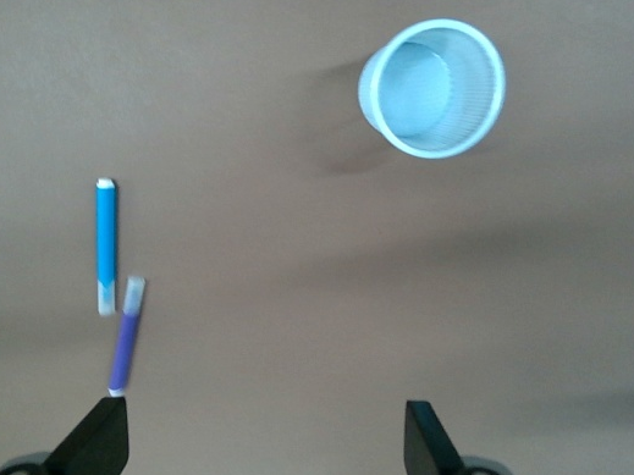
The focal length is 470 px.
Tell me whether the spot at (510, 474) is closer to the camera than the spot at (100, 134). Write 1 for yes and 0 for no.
0

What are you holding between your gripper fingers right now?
Nothing, as my fingers are open with no object gripped between them.

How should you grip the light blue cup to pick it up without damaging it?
Grip it gently by the rim or sides so that it isn't squashed.

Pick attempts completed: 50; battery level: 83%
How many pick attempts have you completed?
I have completed 50 pick attempts.

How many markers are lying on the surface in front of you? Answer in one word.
Two

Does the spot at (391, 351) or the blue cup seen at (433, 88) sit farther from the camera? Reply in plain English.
The spot at (391, 351) is deeper.

